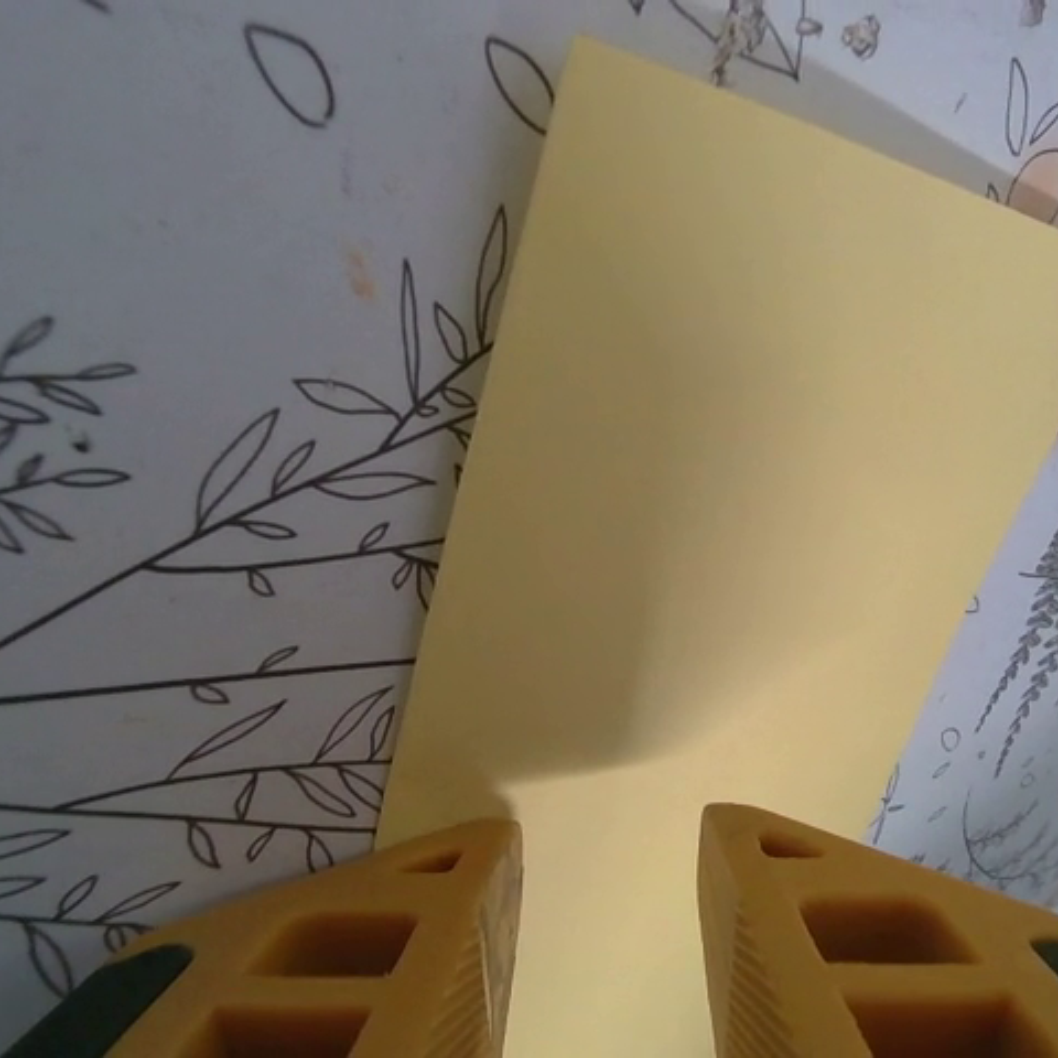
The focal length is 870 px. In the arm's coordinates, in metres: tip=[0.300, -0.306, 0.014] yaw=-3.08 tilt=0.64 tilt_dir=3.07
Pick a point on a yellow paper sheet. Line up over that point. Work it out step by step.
Yellow paper sheet: at (790, 362)
Spot straight below the gripper: (578, 822)
Gap right in the image ~ 0.025 m
Gap up in the image ~ 0.049 m
Image right, in the arm's axes = (cos(yaw), sin(yaw)) = (cos(-3.08), sin(-3.08)) = (-0.998, -0.062)
Image up, in the arm's axes = (-sin(yaw), cos(yaw)) = (0.062, -0.998)
Move = gap right * image right + gap up * image up = 0.025 * (-0.998, -0.062) + 0.049 * (0.062, -0.998) = (-0.022, -0.050) m
Goal = tip + move = (0.300, -0.306) + (-0.022, -0.050) = (0.278, -0.356) m
Distance to move = sqrt((-0.022)**2 + (-0.050)**2) = 0.055 m
Lined up to begin with (within 0.02 m)? 0.055 >= 0.02, so no
